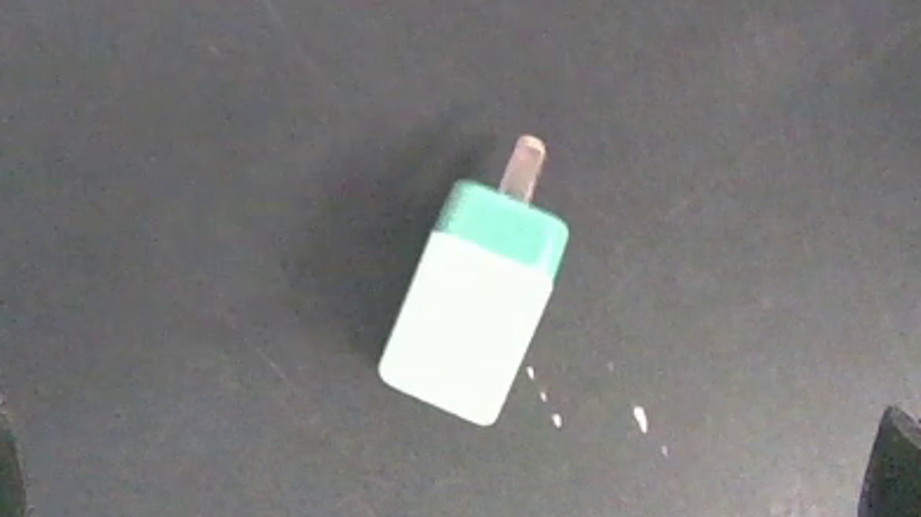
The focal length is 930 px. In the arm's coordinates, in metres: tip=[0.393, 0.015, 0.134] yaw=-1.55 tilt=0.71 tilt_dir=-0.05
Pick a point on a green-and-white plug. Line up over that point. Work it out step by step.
Green-and-white plug: at (475, 304)
Going straight down, the gripper lands at: (417, 423)
Offset right in the picture ≈ 0.011 m
Offset up in the picture ≈ 0.025 m
Picture right, in the arm's axes = (cos(yaw), sin(yaw)) = (cos(-1.55), sin(-1.55)) = (0.021, -1.000)
Picture up, in the arm's axes = (-sin(yaw), cos(yaw)) = (1.000, 0.021)
Move = offset right × picture right + offset up × picture up = 0.011 × (0.021, -1.000) + 0.025 × (1.000, 0.021) = (0.025, -0.010) m
Target = tip + move = (0.393, 0.015) + (0.025, -0.010) = (0.418, 0.005) m
Length of the move = √(0.025² + (-0.010)²) = 0.027 m
Already lined up (within 0.02 m)? 0.027 ≥ 0.02, so no
